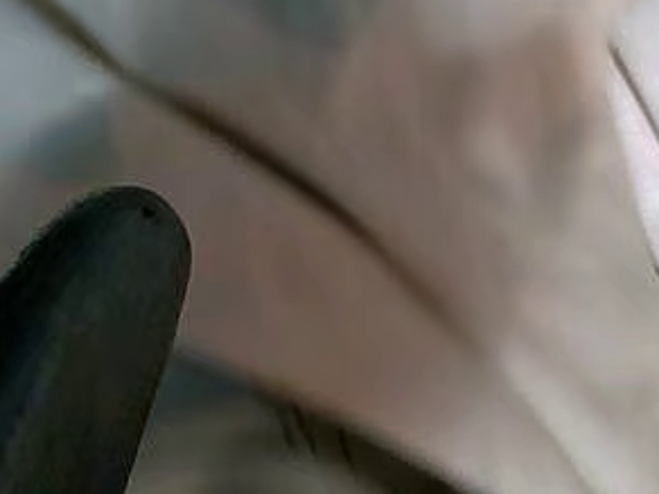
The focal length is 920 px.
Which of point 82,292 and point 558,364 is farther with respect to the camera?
point 558,364

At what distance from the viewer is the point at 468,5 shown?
0.169 meters

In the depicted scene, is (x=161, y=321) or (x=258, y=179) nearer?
(x=161, y=321)

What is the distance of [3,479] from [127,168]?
0.089 meters

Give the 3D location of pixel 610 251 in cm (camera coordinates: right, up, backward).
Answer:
(5.7, -0.1, -18.1)

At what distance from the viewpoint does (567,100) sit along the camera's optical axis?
17.9 centimetres

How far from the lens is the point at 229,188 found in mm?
152

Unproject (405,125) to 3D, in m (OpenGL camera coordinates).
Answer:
(0.013, 0.022, -0.161)

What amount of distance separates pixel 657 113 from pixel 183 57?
10.3cm

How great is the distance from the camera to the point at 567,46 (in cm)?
18.0

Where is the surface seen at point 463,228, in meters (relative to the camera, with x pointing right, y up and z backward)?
(0.024, 0.004, -0.163)

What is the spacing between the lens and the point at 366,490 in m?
0.159

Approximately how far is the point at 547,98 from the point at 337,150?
0.048 m

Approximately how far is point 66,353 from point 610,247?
0.436ft

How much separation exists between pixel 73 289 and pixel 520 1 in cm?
12.4

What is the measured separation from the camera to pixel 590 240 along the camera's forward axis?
0.586 feet

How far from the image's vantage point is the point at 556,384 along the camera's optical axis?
0.165 meters

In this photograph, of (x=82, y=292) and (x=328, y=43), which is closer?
(x=82, y=292)

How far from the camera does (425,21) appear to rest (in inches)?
6.51

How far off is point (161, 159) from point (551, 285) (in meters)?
0.076

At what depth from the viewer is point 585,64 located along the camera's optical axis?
18.2cm
